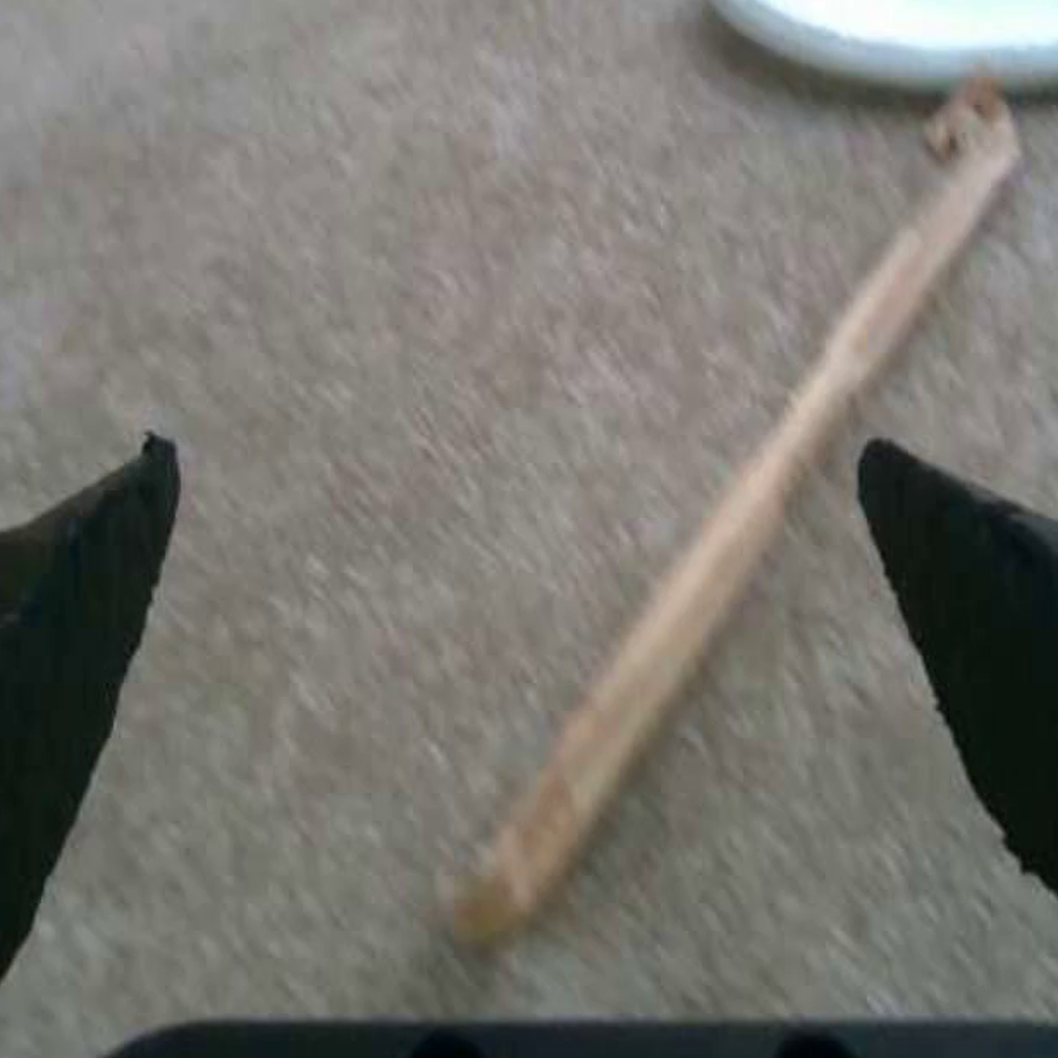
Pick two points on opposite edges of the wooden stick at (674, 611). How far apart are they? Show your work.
Actual size ≈ 25.3 cm
Opposite edges: (469, 936), (1000, 100)
Apparent size = sqrt((1000 - 469)^2 + (936 - 100)^2) = 990 px
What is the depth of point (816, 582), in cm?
19.9
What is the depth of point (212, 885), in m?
0.181
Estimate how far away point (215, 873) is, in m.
0.183
